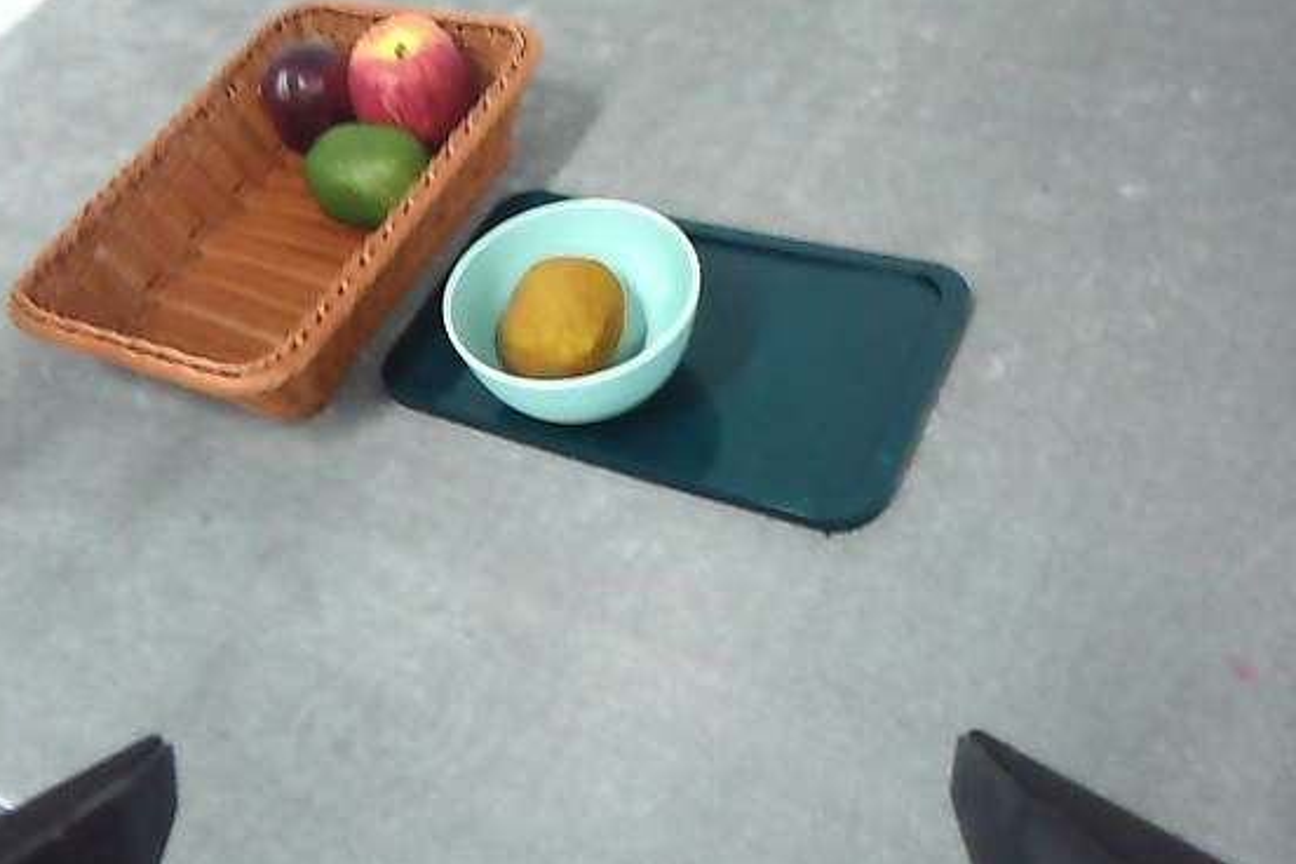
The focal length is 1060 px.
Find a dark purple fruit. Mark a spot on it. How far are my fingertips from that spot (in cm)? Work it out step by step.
Where the fingertips would meet: at (571, 767), depth ≈ 12.3 cm
Dark purple fruit: at (304, 85), depth ≈ 60.9 cm
Ahead = object depth - fingertip depth = 60.9 - 12.3 = 48.6 cm
Right of the fingertips ≈ -15.0 cm
Down from the fingertips ≈ -27.5 cm
Total distance = √(ahead² + right² + down²) = √(48.6² + (-15.0)² + (-27.5)²) = 57.8 cm
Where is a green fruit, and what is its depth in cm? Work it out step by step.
Pixel: (362, 170)
Edge pixels: (321, 208), (401, 129)
Span in pixels = √((401 - 321)² + (208 - 129)²) = 112 px
Real span ≈ 6.3 cm
Distance = focal length · real span / span in pixels = 1060 · 6.3 / 112 = 59.6 cm
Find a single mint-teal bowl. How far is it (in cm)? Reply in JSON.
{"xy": [660, 334], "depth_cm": 50.6}
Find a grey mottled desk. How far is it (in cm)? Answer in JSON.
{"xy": [569, 660], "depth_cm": 44.7}
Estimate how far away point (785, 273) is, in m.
0.546
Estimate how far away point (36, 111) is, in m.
0.776
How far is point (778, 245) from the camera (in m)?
0.554
